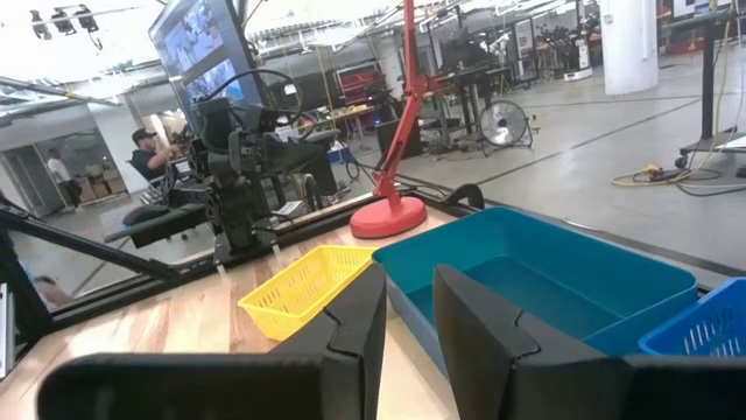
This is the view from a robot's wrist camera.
Q: In the tool frame, what's the up-or-down component of the offset to the basket @ [288, 299] from the tool axis?
A: I'd say 0.225 meters down.
Q: What is the distance between the camera and the basket @ [288, 299]?
A: That's 0.496 meters.
Q: To get my fingers lined up with the basket @ [288, 299], which way and how far do I move sideways?
A: For the basket @ [288, 299]: 0.124 meters left.
